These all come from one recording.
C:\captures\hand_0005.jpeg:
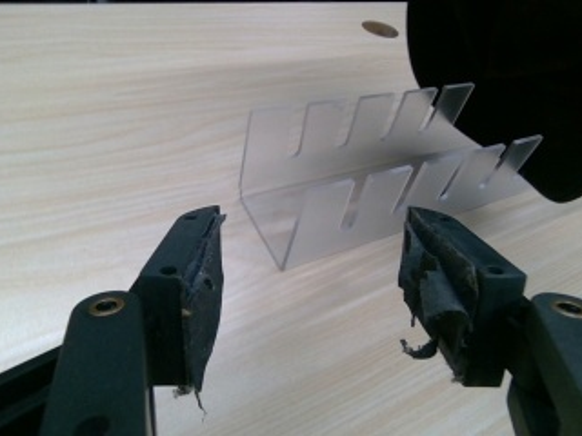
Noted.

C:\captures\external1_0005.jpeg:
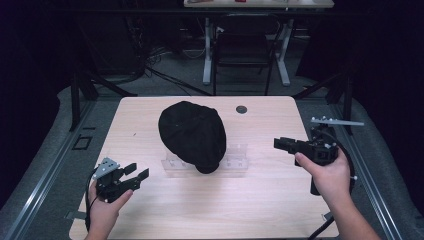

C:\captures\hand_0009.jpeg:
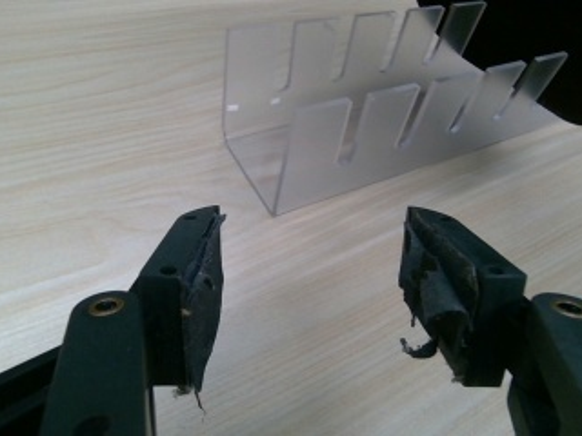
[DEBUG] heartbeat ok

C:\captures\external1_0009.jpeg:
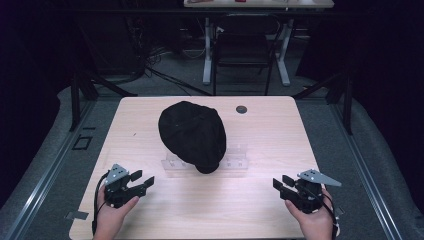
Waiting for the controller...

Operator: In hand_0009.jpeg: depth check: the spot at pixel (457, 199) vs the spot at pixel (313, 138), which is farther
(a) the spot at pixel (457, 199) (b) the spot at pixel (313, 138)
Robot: a
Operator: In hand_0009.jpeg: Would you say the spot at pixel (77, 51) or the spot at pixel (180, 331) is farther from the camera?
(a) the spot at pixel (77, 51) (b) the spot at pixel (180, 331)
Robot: a
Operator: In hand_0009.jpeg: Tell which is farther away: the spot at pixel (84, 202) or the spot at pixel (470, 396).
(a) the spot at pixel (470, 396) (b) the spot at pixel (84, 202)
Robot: b
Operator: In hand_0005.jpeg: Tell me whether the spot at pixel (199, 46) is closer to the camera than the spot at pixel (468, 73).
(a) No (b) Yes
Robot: a
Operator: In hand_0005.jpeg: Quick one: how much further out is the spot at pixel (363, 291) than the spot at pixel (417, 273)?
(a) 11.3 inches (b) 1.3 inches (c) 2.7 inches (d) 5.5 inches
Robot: d
